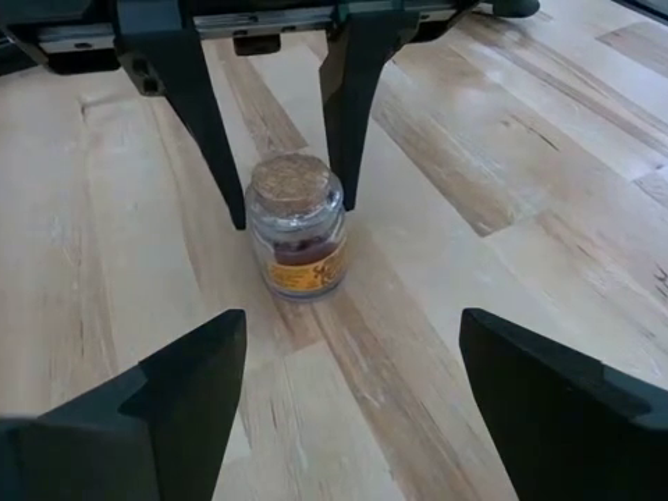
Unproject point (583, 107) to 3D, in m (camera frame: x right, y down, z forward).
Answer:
(0.152, -0.087, 0.279)

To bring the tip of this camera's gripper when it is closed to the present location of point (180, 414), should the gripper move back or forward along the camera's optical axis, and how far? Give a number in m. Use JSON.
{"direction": "back", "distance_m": 0.043}

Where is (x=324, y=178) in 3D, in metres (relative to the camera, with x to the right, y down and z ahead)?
(-0.004, -0.028, 0.175)

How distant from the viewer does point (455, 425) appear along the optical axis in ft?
0.557

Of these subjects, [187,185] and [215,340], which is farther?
[187,185]

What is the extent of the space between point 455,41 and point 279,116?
0.150 meters

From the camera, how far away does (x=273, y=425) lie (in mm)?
174

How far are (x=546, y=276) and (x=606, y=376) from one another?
0.146m

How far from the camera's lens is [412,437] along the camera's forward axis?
168mm

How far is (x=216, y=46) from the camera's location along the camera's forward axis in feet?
1.210

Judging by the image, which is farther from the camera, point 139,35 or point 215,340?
point 139,35

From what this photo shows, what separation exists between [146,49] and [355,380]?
14.4 cm

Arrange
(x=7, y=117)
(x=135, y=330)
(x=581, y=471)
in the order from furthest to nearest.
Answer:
(x=7, y=117), (x=135, y=330), (x=581, y=471)

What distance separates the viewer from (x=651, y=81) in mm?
289

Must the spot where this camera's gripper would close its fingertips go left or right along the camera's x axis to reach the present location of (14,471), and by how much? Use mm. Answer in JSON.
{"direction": "left", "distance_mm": 33}

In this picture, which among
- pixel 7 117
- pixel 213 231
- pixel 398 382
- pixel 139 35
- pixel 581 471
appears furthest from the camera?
pixel 7 117

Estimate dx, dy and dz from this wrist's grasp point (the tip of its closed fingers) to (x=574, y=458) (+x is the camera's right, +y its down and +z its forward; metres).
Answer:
(0.030, 0.011, -0.041)

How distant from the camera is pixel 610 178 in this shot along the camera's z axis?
241mm

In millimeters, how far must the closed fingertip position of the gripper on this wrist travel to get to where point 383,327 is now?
90

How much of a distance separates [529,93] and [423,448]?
0.234 metres

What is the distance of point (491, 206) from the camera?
0.236 meters

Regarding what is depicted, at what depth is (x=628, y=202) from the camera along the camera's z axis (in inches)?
9.06

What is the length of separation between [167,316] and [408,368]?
113 mm

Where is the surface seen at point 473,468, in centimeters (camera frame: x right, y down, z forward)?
(4.9, 7.7, 16.0)

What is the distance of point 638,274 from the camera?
0.668ft

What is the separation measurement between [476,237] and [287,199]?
0.105 m

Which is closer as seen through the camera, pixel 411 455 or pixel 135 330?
pixel 411 455
